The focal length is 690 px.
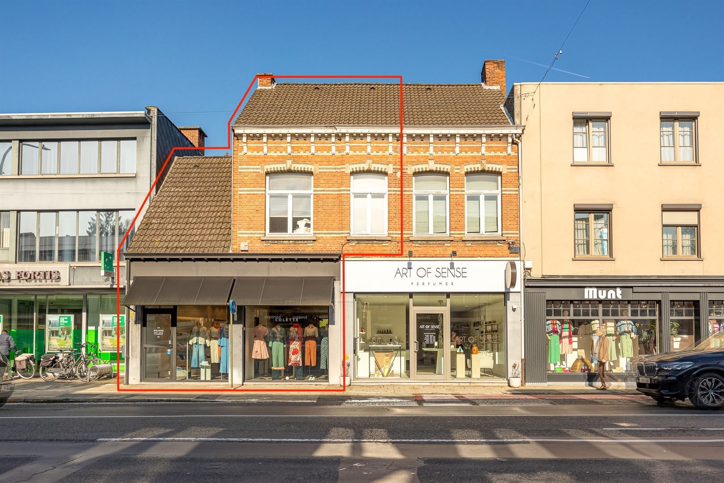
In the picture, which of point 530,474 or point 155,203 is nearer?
point 530,474

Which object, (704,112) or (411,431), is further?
(704,112)

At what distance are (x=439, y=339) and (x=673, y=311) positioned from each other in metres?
7.31

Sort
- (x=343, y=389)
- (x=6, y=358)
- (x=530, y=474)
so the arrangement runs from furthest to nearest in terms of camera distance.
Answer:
(x=343, y=389) → (x=6, y=358) → (x=530, y=474)

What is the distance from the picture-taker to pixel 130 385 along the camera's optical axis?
67.7ft

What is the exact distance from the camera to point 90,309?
931 inches

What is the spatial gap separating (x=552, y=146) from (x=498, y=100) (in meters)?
2.98

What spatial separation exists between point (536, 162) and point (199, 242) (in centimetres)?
1074

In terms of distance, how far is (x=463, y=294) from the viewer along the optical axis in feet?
69.5

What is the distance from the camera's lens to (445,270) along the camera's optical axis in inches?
827

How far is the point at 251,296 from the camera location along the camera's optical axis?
2028 centimetres

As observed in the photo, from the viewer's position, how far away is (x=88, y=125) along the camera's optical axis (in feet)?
78.0

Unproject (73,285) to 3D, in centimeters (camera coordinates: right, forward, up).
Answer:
(-961, 2306, -147)

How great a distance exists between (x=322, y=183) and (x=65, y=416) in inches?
401

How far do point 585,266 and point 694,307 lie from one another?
3665 mm

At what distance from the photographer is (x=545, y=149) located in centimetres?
2150

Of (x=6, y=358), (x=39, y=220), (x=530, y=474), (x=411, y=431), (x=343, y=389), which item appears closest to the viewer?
(x=530, y=474)

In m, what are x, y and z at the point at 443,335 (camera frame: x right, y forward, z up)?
(2.48, 21.16, -2.86)

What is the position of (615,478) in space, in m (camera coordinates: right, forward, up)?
(3.02, 8.23, -2.82)

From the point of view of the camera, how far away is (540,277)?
21.1 meters

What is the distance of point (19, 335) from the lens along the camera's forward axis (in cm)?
2367

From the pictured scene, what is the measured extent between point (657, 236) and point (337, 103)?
36.4 ft

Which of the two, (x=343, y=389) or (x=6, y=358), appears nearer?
(x=6, y=358)
